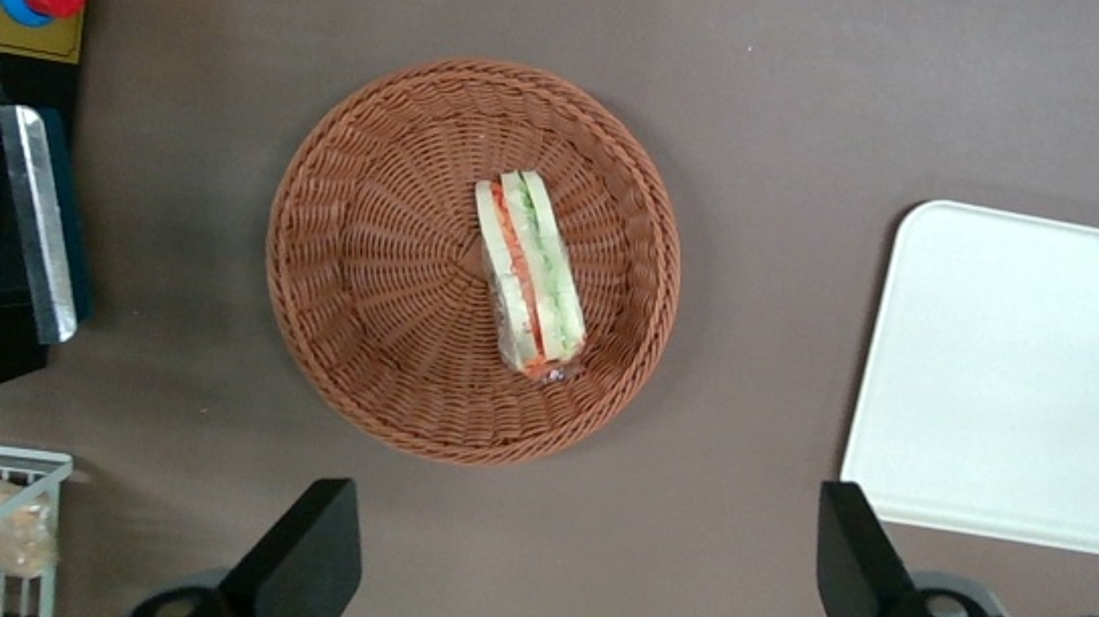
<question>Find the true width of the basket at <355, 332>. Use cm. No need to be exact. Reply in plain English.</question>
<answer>About 29 cm across.</answer>
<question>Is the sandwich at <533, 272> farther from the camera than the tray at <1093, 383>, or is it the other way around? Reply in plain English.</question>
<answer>I'd go with the tray.</answer>
